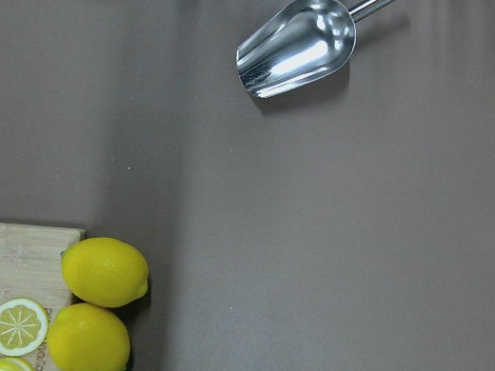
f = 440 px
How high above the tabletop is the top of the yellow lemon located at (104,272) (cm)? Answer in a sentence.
The top of the yellow lemon located at (104,272) is 5.6 cm above the tabletop.

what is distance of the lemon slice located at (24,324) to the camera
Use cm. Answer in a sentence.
Seen from the camera, the lemon slice located at (24,324) lies at a depth of 45.8 cm.

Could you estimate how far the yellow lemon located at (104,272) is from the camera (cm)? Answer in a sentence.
The z-distance from the camera to the yellow lemon located at (104,272) is 44.0 cm.

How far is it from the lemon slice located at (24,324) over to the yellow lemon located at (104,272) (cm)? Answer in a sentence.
From the lemon slice located at (24,324) to the yellow lemon located at (104,272) it is 11.2 cm.

